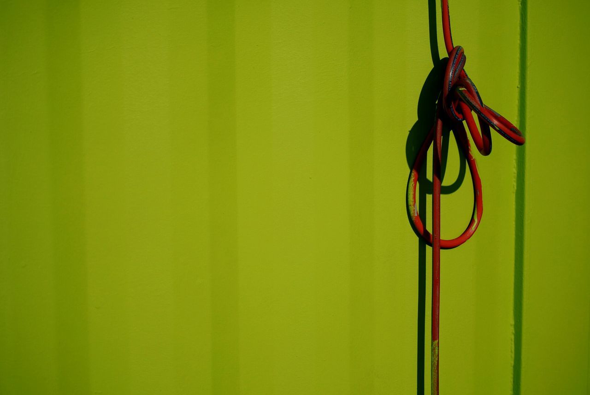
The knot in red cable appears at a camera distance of 42.8 cm.
